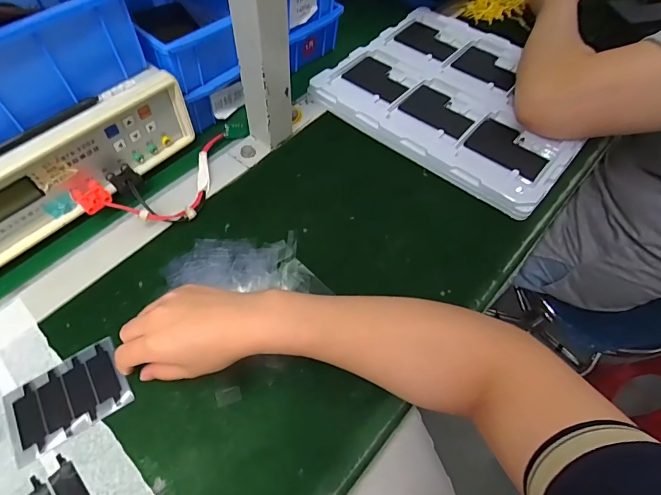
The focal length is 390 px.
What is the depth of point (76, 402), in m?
0.33
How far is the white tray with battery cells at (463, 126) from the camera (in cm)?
52.8
